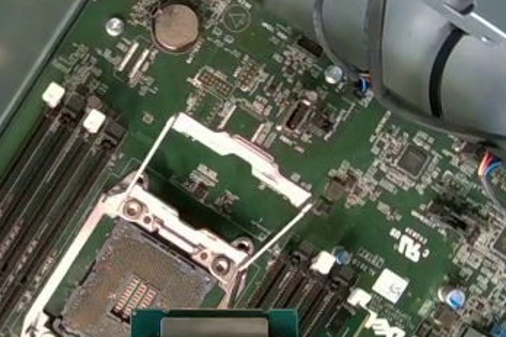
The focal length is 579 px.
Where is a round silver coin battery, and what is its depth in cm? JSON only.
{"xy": [175, 26], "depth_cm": 25.6}
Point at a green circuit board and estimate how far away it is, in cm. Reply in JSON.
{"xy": [392, 235], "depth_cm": 26.1}
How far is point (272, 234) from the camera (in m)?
0.261
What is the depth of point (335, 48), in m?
0.274
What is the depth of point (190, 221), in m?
0.260
